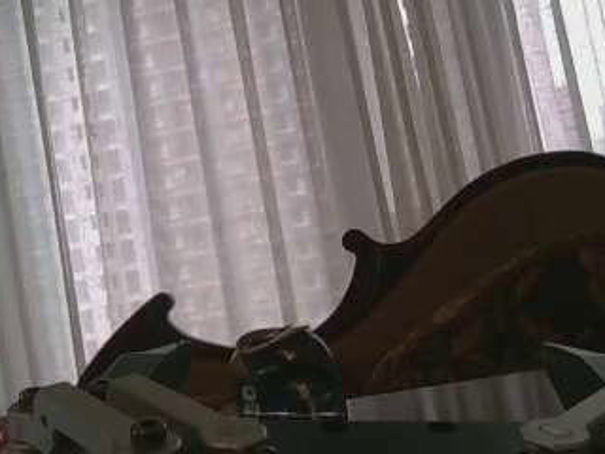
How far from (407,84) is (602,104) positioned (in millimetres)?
664

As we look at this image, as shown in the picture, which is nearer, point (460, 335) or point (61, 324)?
point (460, 335)

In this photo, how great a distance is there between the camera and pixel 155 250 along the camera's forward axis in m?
2.652

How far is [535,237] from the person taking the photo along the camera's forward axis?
1823mm

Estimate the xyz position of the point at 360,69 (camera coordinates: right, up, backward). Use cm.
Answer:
(20.3, 55.3, -255.7)

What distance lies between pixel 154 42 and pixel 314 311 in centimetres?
111.9

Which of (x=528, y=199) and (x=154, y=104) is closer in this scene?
(x=528, y=199)

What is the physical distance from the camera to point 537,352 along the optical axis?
157.9cm

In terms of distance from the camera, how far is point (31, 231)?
2.731 metres

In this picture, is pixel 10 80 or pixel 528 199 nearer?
pixel 528 199

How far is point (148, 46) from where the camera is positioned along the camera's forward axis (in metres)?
2.665

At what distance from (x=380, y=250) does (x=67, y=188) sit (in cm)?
130.7

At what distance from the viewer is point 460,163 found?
8.205ft

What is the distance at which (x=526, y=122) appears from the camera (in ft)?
8.177

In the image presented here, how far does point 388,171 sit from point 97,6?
4.010ft

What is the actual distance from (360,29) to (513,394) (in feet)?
6.967

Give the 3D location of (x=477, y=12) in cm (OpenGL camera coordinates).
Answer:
(61.1, 75.0, -252.3)

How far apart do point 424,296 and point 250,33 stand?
48.55 inches

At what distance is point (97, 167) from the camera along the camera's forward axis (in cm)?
268.8

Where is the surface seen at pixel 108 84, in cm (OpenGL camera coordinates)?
(-69.9, 51.9, -268.5)

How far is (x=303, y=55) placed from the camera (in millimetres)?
2583
